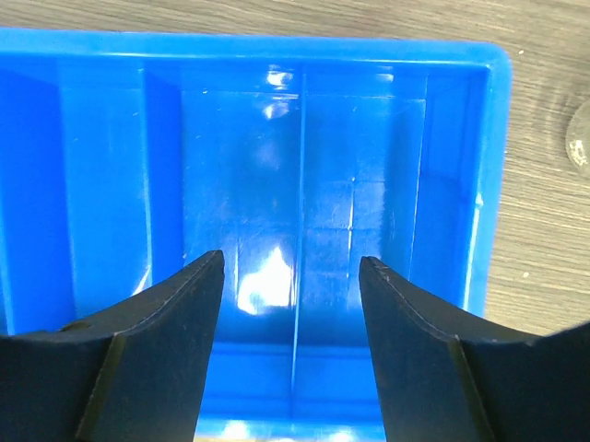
**Order pixel (81, 78) and pixel (379, 351) by distance to the camera: which is closest?**
pixel (379, 351)

**Based on this photo, what's the distance between pixel (81, 78) and pixel (192, 340) (inches)? Just the number.**
7.2

**How do pixel (192, 340) and pixel (105, 278) compare, which is closer to the camera?**
pixel (192, 340)

**How much deeper does pixel (158, 220) sit in the image than pixel (405, 42) (inches)? Just the number.**
2.7

**What's the distance to pixel (103, 54) from the camera position (inches)? Just the number.**
6.1

**Measure pixel (103, 54) to pixel (105, 278), straight line. Give it in inches. Just the number.**
6.4

